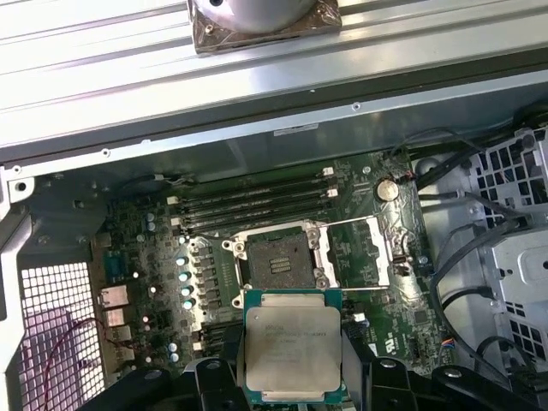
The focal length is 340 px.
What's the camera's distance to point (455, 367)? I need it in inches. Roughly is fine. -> Roughly 4 inches
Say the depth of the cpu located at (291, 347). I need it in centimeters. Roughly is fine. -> Roughly 15 centimeters
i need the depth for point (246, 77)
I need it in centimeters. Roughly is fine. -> Roughly 36 centimeters
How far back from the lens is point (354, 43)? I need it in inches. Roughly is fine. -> Roughly 14 inches
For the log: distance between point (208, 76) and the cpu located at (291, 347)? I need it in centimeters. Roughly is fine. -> Roughly 30 centimeters
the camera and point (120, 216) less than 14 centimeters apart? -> Nope
